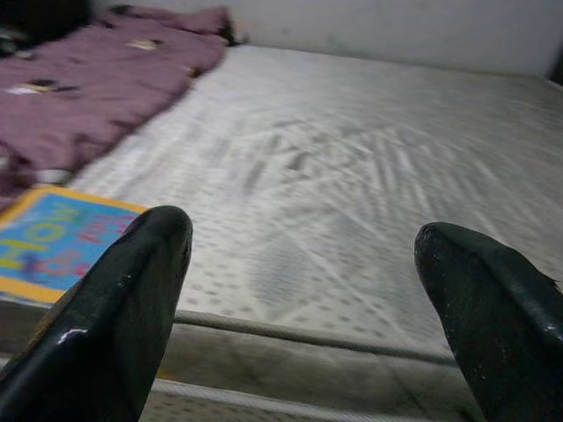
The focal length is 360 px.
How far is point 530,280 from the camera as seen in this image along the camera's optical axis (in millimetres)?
65

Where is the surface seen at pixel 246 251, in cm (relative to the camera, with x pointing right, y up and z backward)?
(-4.1, -4.4, -40.9)

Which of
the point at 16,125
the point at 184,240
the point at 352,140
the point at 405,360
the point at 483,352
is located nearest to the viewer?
the point at 483,352

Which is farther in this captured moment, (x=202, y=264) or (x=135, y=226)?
(x=202, y=264)

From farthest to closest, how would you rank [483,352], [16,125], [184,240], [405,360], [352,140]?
[352,140], [16,125], [405,360], [184,240], [483,352]

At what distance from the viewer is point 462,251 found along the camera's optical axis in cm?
7.8

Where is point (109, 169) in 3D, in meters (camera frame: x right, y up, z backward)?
(-0.260, 0.065, -0.539)

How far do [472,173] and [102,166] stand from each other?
61.5cm

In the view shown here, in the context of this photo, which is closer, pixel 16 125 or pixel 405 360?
pixel 405 360

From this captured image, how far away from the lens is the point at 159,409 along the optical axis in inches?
14.25

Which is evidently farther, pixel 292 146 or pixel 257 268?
pixel 292 146

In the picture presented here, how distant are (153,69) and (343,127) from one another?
0.51 metres

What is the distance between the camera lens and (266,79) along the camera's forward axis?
1.00 meters

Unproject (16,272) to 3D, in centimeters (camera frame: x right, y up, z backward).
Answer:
(-24.5, -5.6, -33.0)

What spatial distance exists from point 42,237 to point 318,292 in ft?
0.95

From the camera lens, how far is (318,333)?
1.078 ft

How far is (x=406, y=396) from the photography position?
317mm

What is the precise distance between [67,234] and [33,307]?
92 millimetres

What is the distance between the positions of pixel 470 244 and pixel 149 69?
3.189 feet

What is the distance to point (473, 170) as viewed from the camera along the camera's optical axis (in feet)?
2.10

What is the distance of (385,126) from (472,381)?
30.14 inches

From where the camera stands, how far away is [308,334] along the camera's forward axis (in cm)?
32.7

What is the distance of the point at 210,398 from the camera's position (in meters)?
0.34
